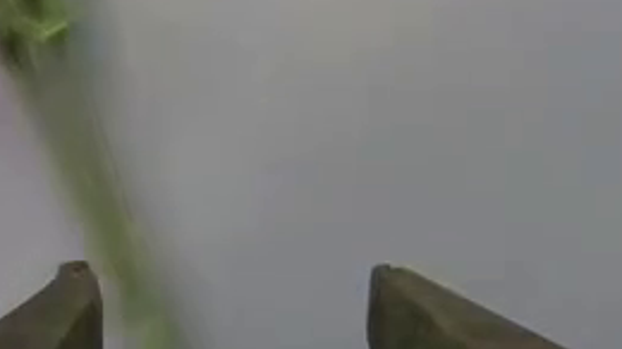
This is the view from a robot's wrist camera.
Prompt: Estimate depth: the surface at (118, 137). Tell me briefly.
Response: Roughly 17.1 cm.

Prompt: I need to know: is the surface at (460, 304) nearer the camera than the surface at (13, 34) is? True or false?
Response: True.

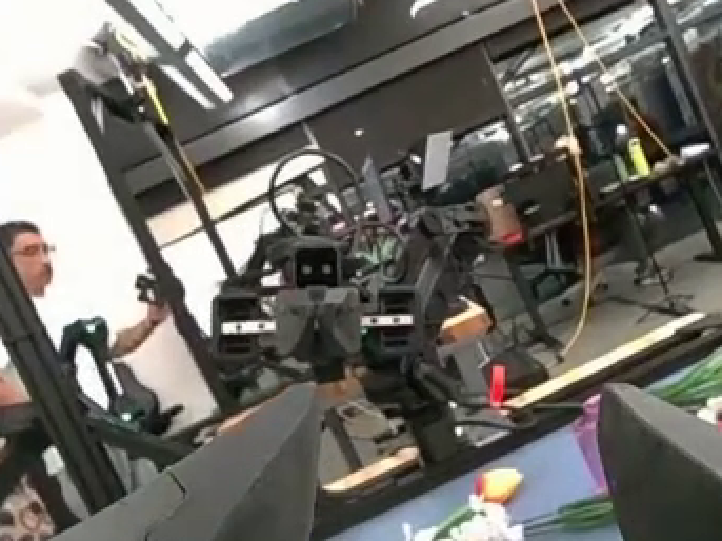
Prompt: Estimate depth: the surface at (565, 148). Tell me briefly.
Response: Roughly 401.5 cm.

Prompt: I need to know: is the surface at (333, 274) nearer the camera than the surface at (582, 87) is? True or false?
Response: True.

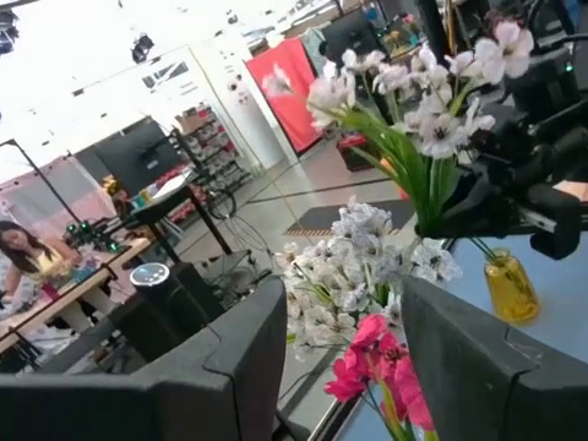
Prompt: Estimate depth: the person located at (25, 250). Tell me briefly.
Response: Roughly 267.3 cm.

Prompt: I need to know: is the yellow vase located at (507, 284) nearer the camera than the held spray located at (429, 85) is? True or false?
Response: False.

